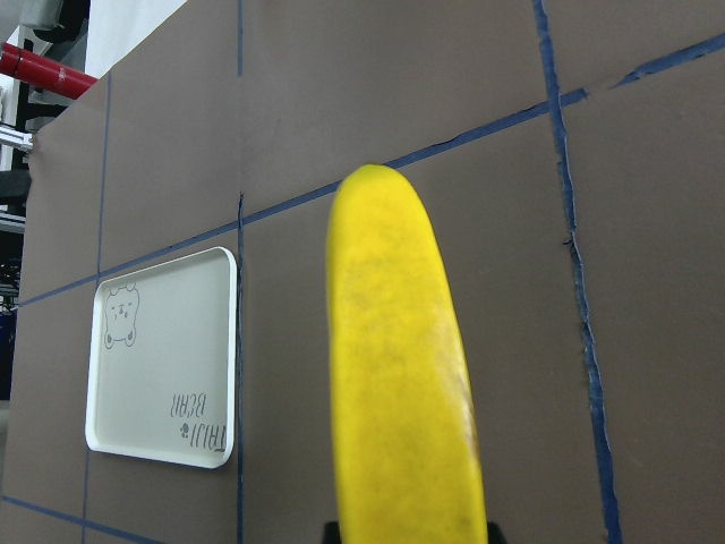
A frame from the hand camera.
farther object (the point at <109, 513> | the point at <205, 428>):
point at <109, 513>
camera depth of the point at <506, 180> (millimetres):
429
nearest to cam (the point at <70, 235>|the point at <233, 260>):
point at <233, 260>
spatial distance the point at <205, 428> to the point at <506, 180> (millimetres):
469
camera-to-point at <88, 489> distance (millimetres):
831
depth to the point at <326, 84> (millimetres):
589
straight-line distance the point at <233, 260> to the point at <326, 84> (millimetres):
238
